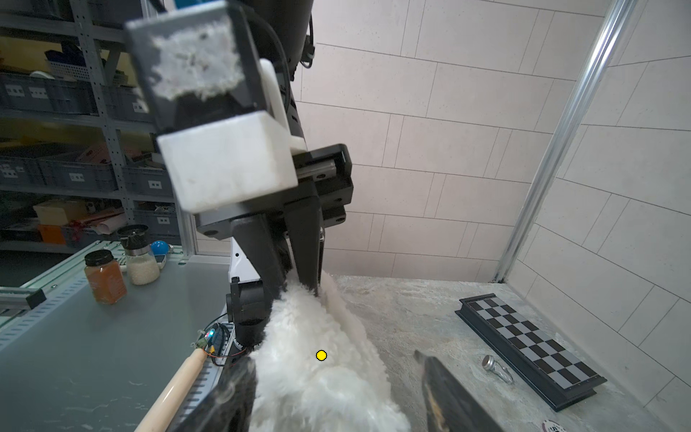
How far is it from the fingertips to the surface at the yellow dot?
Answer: It's 1.6 centimeters.
